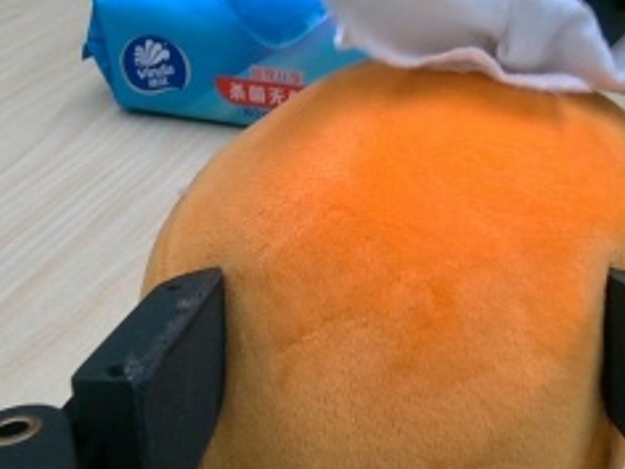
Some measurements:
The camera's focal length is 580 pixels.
How far is pixel column 377, row 218 from me, looking through this camera in millimetres? A rough figure will do. Tell me briefly.
Depth: 83 millimeters.

Quick check: how far is pixel column 258, row 369 from pixel column 478, row 218 in millimetres? A rough figure will do. Answer in a sentence.
That's roughly 39 millimeters.

camera to pixel column 258, row 369 distance pls
(Unit: millimetres) A rough figure will do. Tell me briefly.
About 84 millimeters.

How far back from the lens is pixel column 27, row 197 in millimetres? A rough figure will do. Tell me briefly.
Close to 269 millimeters.

How much distance separates the camera from pixel column 520, row 147 in millimetres? A rough figure will do. Tell me briefly.
About 89 millimeters from the camera.

Which sits further from the lens, pixel column 478, row 218 or pixel column 525, row 70? Tell me briefly.
Probably pixel column 525, row 70.

Checking: how far is pixel column 528, row 271 from my camera right now in millimetres? A rough figure will do. Tell me briefly.
Estimated at 80 millimeters.

